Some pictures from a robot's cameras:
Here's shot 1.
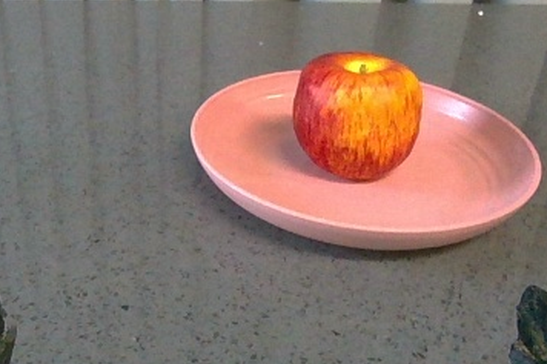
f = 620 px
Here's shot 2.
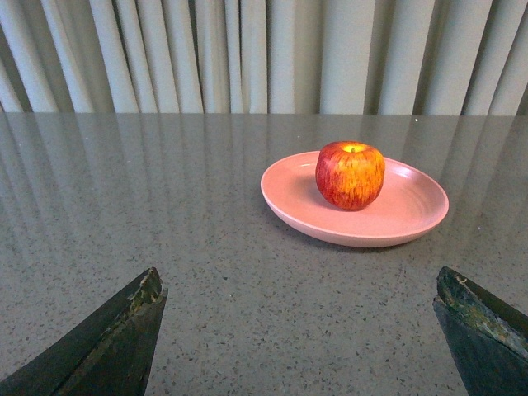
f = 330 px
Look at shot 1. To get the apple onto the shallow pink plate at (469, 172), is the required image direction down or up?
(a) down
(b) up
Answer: a
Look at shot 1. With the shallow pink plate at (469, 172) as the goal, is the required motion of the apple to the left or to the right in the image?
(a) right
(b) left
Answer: a
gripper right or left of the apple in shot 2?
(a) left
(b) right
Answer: a
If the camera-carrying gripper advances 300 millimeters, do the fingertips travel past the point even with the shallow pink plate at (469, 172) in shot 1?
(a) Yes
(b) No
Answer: a
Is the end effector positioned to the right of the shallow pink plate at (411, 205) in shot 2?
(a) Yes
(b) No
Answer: b
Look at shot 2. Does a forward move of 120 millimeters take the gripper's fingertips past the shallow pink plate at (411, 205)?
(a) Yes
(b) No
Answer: b
